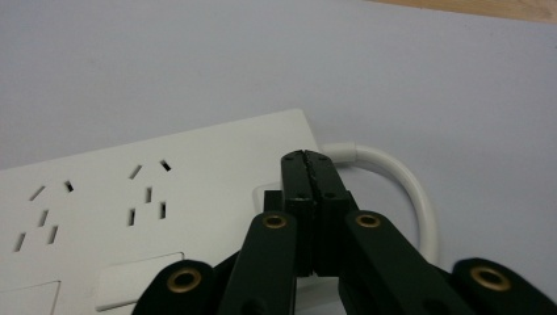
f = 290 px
Distance from camera: which is greater, the spot at pixel 175,197 or the spot at pixel 488,17? Return JSON. -> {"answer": "spot at pixel 488,17"}
From the camera, how far is the spot at pixel 305,137? Give it in inches. Round it. Return JSON. -> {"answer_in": 5}
At what distance from the camera does the spot at pixel 272,179 appear? Give it in inches. Round it. Return JSON. -> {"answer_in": 5}
Give me the range from the camera to the spot at pixel 67,183. Give it in inches. Round it. Return JSON. -> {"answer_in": 5}
Less than 3 inches from the camera: is that where the spot at pixel 410,221 is? Return JSON. -> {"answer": false}
